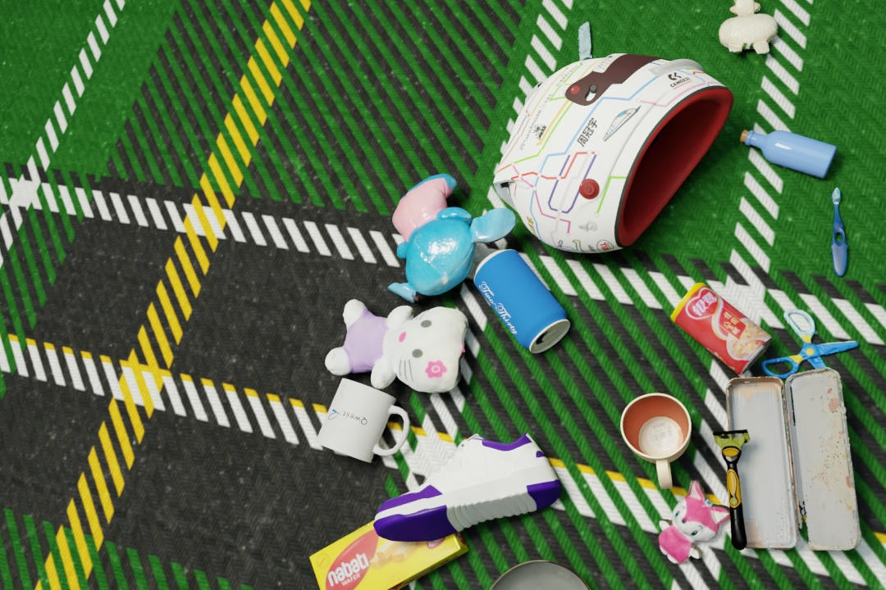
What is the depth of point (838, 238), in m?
1.032
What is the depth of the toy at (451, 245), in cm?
112.7
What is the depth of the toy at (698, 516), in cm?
94.5
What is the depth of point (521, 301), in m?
1.042
